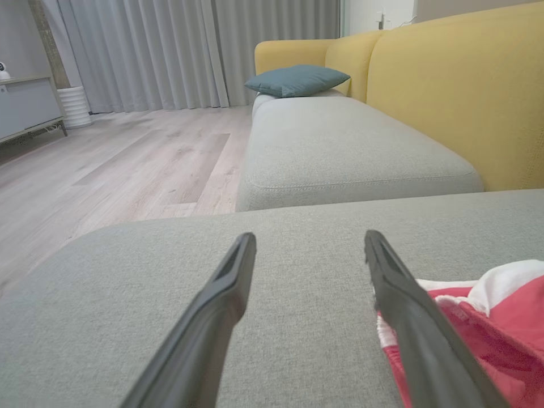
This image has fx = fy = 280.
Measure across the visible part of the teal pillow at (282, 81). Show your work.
Physical size ≈ 65.6 cm
Endpoints: (244, 84), (350, 77)
Size in the image = √((350 - 244)² + (84 - 77)²) = 106 px
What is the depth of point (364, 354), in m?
0.199
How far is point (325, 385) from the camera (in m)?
0.182
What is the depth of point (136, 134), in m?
2.382
